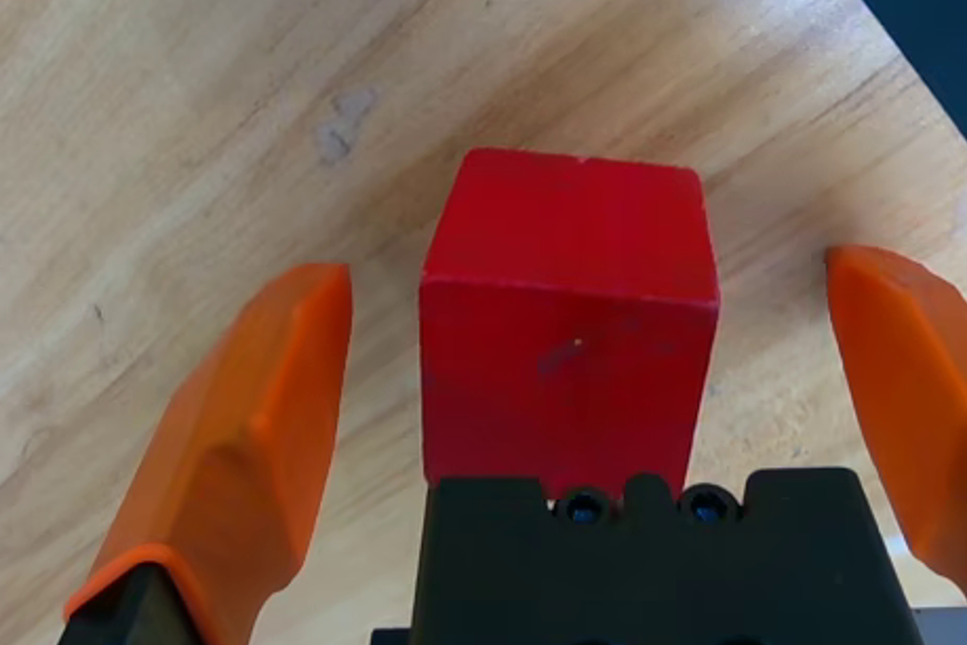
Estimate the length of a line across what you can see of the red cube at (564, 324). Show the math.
Actual size ≈ 3.8 cm
Edges: (420, 312), (713, 338)
Size in pixels = sqrt((713 - 420)^2 + (338 - 312)^2) = 294 px
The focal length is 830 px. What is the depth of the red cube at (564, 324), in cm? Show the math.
Distance from the camera = focal length * actual size / size in pixels = 830 * 3.8 / 294 = 10.7 cm
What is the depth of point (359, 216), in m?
0.152
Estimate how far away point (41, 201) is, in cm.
15.6
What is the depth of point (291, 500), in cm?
10.8
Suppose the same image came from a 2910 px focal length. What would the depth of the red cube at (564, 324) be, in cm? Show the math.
Distance from the camera = focal length * actual size / size in pixels = 2910 * 3.8 / 294 = 37.6 cm
